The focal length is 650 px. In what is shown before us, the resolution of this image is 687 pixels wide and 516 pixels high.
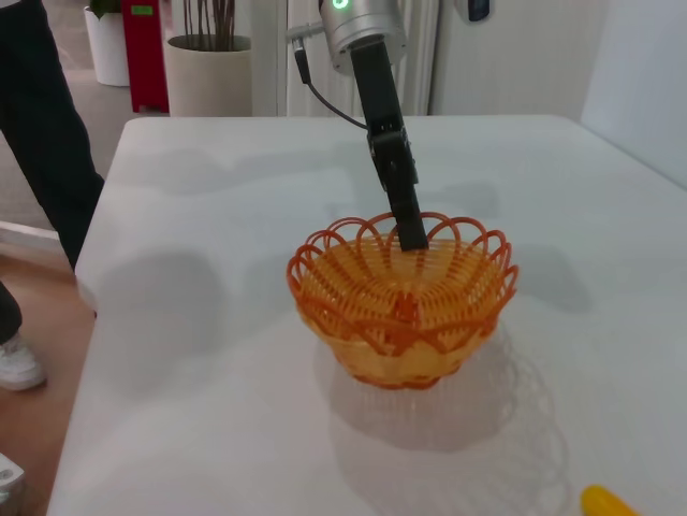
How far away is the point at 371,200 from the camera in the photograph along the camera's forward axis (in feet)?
2.055

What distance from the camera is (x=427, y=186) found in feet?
2.172

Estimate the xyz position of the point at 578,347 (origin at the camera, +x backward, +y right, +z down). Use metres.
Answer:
(-0.427, 0.148, 0.058)

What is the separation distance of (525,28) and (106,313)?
0.959 m

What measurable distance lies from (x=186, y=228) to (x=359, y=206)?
0.525 feet

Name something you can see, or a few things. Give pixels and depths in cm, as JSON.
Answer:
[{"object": "white shoe", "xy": [19, 362], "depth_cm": 150.6}]

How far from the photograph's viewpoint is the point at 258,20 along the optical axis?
216.9cm

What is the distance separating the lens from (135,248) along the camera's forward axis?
0.525m

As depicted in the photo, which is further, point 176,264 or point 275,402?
point 176,264

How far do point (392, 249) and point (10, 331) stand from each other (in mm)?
1327

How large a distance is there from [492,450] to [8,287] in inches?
74.27

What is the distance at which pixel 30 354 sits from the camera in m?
1.545

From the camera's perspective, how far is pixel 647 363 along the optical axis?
414 millimetres

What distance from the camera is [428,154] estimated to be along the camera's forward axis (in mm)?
748

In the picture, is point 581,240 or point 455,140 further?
point 455,140

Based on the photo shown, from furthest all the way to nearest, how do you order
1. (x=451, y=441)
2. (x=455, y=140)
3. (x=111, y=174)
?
(x=455, y=140)
(x=111, y=174)
(x=451, y=441)

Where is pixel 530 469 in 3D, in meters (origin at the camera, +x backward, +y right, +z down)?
(-0.332, 0.091, 0.106)

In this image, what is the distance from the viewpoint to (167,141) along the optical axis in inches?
29.78
